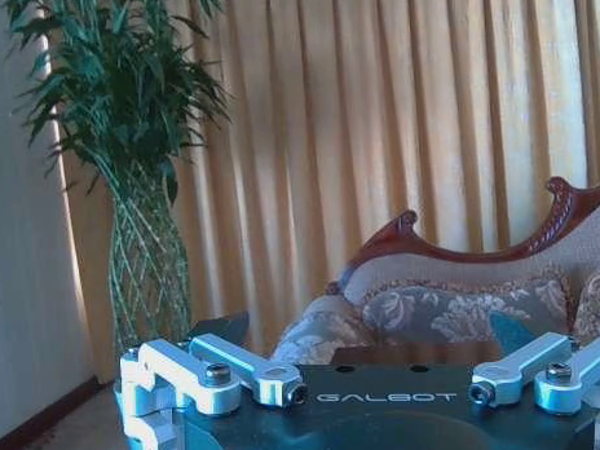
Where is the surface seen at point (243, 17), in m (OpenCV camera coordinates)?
(-0.276, -1.026, 2.503)

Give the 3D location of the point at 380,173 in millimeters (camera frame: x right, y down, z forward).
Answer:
(394, -249, 2453)

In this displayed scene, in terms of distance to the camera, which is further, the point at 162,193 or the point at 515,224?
the point at 515,224

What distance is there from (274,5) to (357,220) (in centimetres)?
112.9

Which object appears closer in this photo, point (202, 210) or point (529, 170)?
point (529, 170)

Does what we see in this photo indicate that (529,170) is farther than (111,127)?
Yes

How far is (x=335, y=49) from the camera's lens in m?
2.43

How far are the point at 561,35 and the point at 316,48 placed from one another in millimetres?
1137

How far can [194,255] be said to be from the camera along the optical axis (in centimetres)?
269.4

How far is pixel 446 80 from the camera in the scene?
2.33m

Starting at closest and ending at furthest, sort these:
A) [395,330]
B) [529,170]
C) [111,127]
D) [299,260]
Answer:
[395,330]
[111,127]
[529,170]
[299,260]

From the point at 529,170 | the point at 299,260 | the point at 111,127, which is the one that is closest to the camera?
the point at 111,127

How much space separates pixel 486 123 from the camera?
7.579ft

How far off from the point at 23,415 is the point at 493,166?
244.4 cm

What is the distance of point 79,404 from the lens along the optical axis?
9.043 feet

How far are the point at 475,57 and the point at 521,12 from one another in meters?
0.29

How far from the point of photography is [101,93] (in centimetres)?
183.3

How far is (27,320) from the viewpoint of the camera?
251.2 centimetres

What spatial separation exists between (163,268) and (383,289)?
851 millimetres

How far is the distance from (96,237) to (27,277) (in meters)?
0.39

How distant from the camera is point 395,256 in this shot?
6.318 ft

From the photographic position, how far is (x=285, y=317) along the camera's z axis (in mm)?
2658

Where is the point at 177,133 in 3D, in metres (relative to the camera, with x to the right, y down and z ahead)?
(-0.443, -0.335, 1.893)
